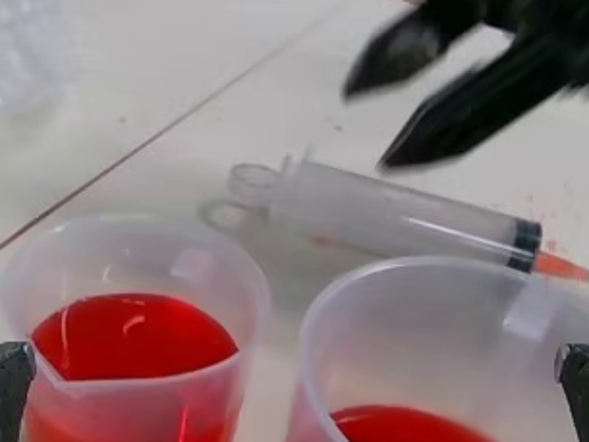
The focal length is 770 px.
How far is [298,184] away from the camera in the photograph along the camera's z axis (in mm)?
426

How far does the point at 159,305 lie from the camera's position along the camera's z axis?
9.46 inches

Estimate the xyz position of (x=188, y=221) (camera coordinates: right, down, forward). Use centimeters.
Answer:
(-5.4, 0.0, 38.6)

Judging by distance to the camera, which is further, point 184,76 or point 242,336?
point 184,76

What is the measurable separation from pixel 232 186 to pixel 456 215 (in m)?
0.118

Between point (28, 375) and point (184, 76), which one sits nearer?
point (28, 375)

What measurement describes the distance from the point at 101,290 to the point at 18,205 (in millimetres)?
156

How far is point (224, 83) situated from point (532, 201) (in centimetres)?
21.0

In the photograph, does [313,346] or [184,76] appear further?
[184,76]

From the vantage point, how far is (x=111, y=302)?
23.7 cm

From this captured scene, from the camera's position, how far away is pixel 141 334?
0.237 metres

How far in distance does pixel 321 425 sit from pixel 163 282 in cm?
10.0

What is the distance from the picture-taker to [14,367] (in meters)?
0.089

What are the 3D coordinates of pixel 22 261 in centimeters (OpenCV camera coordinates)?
(-7.9, 1.1, 21.6)

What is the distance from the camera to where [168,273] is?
243mm

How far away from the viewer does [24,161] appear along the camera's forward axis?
0.405 metres

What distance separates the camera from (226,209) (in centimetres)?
40.0

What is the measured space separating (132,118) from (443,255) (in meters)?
0.202

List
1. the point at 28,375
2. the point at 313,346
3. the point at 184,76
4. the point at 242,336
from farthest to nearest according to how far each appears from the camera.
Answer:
the point at 184,76 > the point at 242,336 > the point at 313,346 > the point at 28,375

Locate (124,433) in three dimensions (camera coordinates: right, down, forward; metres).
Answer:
(-0.045, 0.056, 0.197)

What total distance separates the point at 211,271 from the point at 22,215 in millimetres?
168

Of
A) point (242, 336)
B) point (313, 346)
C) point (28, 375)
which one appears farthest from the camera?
point (242, 336)

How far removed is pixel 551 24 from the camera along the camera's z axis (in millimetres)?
252
